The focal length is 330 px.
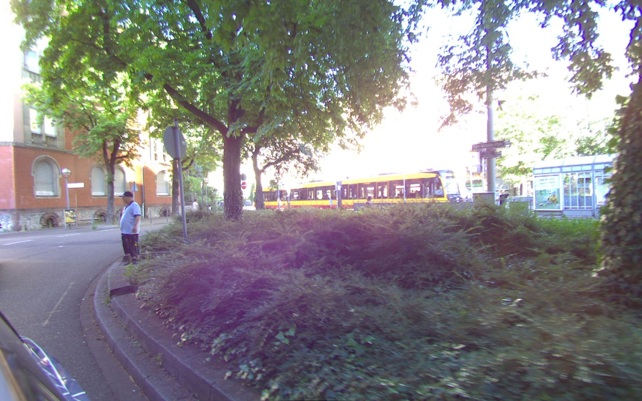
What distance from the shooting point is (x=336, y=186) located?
113 feet

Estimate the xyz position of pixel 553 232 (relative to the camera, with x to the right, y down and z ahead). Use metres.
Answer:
(3.75, 0.51, 5.27)

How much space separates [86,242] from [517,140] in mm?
39530

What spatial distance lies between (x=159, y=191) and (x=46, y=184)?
34.4 feet

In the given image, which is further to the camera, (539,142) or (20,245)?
(539,142)

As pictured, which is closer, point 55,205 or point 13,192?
point 13,192

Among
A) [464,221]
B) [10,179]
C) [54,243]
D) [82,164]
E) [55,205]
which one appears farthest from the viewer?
[82,164]

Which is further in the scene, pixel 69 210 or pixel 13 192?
pixel 69 210

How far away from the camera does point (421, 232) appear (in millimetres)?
4692

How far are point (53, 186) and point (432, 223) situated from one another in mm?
26903

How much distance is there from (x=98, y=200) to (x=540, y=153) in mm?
41765

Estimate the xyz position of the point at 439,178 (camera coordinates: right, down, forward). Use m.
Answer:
(9.78, -1.62, 26.34)

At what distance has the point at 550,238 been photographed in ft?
16.7

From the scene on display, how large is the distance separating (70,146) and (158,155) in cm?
871

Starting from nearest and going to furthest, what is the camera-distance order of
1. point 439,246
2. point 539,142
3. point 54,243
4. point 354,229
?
point 439,246 → point 354,229 → point 54,243 → point 539,142

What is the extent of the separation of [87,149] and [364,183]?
2231cm

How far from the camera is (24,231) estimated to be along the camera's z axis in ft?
68.0

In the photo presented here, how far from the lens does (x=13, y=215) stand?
2031cm

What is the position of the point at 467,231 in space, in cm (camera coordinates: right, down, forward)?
(211, 44, 465)

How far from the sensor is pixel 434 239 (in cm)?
436

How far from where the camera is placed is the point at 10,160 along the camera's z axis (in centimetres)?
2032

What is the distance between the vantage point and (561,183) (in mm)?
16878

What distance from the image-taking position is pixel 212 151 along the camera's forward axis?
20.6m
